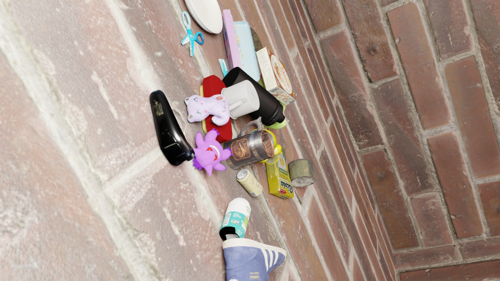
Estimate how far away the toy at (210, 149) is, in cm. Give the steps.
Edge pixels: (210, 130), (210, 175)
True size across the view ≈ 10.0 cm
Apparent size = 175 − 130 = 45 px
Focal length ≈ 360 px
Distance from the camera = focal length × true size / apparent size = 360 × 10.0 / 45 = 80.0 cm
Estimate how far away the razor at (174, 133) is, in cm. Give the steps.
Edge pixels: (152, 92), (187, 161)
True size across the view ≈ 15.2 cm
Apparent size = √((187 − 152)² + (161 − 92)²) = 77 px
Distance from the camera = focal length × true size / apparent size = 360 × 15.2 / 77 = 71.1 cm
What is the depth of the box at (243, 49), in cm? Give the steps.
Edge pixels: (223, 10), (258, 81)
True size across the view ≈ 23.7 cm
Apparent size = √((258 − 223)² + (81 − 10)²) = 79 px
Distance from the camera = focal length × true size / apparent size = 360 × 23.7 / 79 = 108.0 cm
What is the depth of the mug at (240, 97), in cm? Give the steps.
Edge pixels: (227, 103), (257, 91)
True size across the view ≈ 7.8 cm
Apparent size = √((257 − 227)² + (103 − 91)²) = 32 px
Distance from the camera = focal length × true size / apparent size = 360 × 7.8 / 32 = 87.8 cm
